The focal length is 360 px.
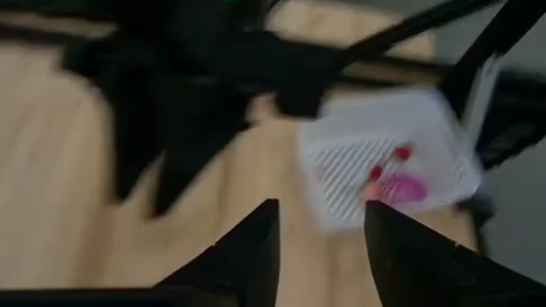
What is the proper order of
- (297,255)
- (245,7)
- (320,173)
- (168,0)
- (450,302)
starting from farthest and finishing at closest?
(320,173), (297,255), (245,7), (168,0), (450,302)

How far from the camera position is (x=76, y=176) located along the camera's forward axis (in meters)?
0.43

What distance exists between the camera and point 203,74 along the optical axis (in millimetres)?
181

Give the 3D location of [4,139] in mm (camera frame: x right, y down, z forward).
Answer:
(-325, -17, 447)

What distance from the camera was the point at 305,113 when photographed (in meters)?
0.18

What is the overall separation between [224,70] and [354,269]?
0.33m

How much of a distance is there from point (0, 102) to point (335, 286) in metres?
0.48

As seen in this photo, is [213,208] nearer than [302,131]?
Yes

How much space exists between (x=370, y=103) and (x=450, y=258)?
416 millimetres

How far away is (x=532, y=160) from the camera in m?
1.52

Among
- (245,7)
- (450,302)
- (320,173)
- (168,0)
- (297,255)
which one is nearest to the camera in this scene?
(450,302)

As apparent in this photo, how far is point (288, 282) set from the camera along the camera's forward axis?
1.333ft

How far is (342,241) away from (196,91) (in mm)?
316

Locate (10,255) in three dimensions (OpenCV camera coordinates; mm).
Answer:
(-275, 107, 385)

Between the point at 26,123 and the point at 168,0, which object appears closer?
the point at 168,0

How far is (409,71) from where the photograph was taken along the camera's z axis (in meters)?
0.57

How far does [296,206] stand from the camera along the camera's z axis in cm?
45.1

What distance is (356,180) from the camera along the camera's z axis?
479 mm

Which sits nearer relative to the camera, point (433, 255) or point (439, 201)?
point (433, 255)

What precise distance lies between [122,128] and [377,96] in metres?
0.33

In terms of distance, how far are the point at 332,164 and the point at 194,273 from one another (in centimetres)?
43.4

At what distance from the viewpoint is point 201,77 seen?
0.596 ft

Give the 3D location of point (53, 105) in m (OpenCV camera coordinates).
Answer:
(-0.284, -0.062, 0.477)
